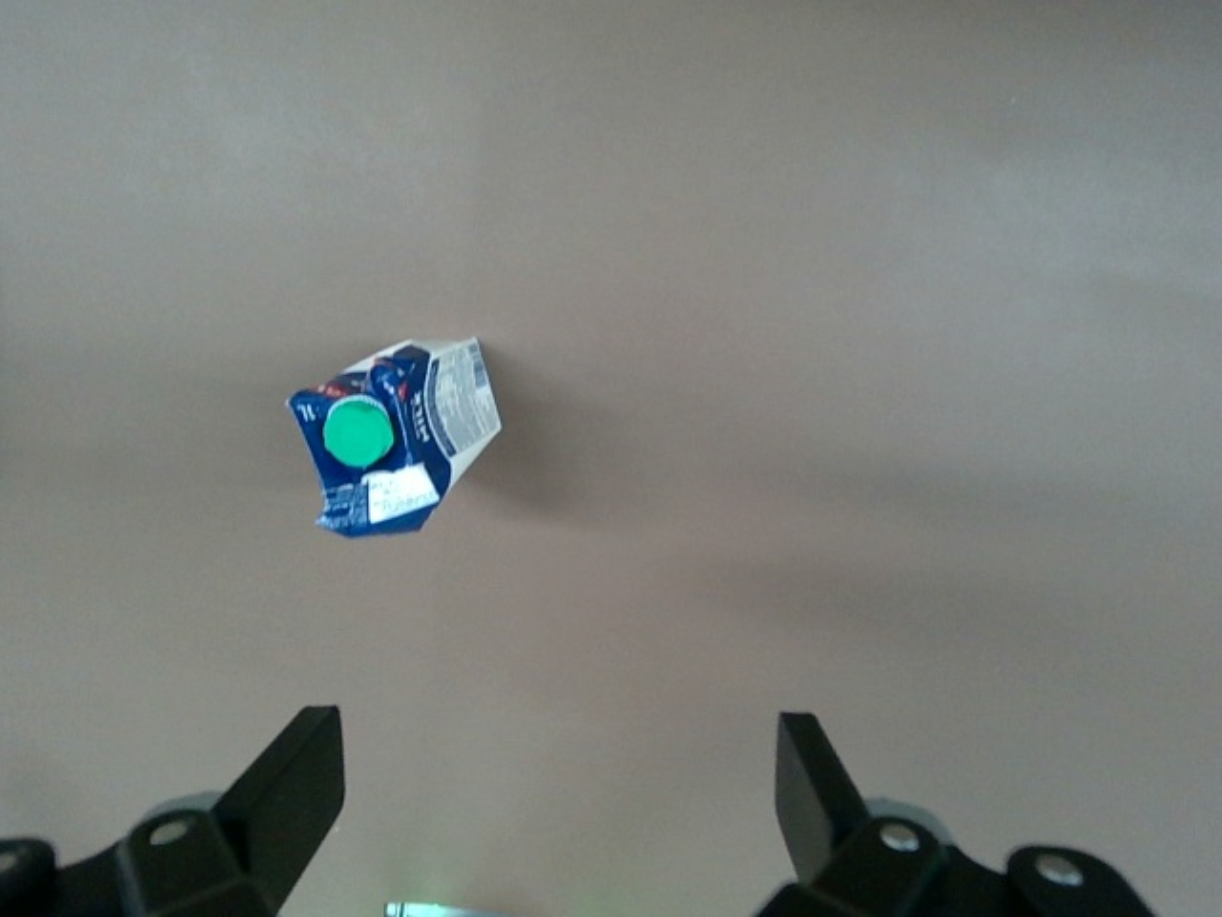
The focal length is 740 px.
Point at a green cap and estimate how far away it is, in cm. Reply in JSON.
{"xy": [358, 434], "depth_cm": 35.7}
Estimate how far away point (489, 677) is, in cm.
60.7
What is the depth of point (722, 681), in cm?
60.6
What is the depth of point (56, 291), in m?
0.531
